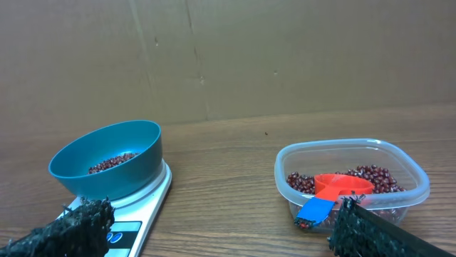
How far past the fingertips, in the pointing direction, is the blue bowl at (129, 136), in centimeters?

Around 32.1 centimeters.

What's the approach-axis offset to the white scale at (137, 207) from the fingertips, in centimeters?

Around 18.9 centimeters.

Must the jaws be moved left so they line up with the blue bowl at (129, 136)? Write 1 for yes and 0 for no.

1

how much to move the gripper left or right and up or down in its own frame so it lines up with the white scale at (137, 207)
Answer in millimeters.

Left: 133 millimeters, down: 179 millimeters.

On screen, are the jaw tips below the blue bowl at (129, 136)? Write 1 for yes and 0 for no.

1.

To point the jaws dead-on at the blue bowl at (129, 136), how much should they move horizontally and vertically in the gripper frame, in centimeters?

Left: 18.8 centimeters, down: 12.8 centimeters.

